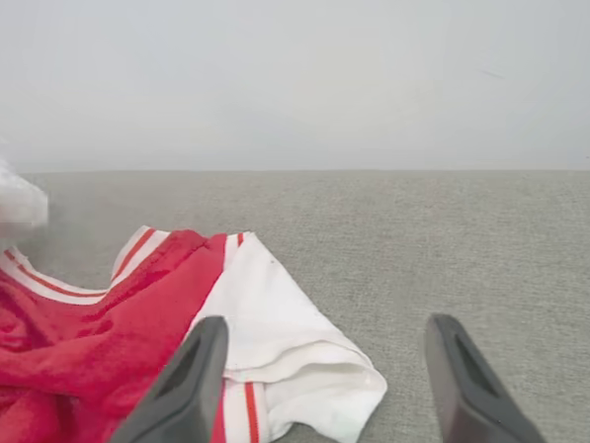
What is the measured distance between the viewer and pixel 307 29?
1.692 feet

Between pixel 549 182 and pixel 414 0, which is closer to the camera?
pixel 549 182

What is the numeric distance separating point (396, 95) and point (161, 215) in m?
0.286

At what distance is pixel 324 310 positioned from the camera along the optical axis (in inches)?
10.73

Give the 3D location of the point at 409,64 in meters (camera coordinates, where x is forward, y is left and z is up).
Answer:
(0.510, -0.119, 0.162)

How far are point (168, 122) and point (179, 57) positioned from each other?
0.284ft

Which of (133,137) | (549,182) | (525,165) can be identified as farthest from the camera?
(133,137)

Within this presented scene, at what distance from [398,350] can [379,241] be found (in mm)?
92

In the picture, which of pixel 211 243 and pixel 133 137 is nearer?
pixel 211 243

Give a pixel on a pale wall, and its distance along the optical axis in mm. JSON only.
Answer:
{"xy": [316, 18], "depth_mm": 507}

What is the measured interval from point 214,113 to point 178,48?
8.1 cm

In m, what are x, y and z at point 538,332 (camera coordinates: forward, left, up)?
(0.236, -0.121, -0.055)

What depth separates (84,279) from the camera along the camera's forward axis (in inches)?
13.50

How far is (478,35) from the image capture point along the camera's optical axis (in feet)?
1.559

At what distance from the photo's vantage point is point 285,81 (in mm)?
555

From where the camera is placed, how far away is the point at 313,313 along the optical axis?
25.1 cm

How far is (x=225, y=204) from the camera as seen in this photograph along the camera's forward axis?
398 millimetres

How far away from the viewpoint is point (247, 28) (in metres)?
0.531
